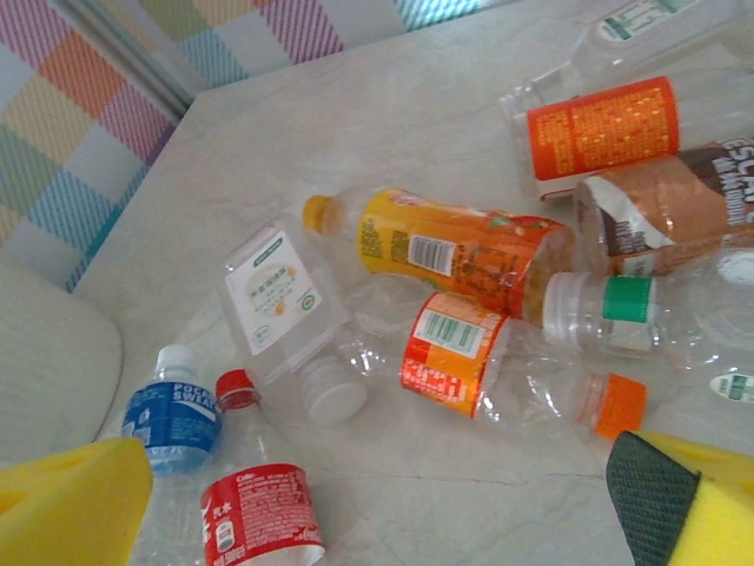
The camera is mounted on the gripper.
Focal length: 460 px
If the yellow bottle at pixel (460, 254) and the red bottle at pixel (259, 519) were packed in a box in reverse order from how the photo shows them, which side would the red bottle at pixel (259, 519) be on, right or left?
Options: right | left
right
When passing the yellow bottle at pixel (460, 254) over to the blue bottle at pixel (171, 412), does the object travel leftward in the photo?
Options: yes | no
yes
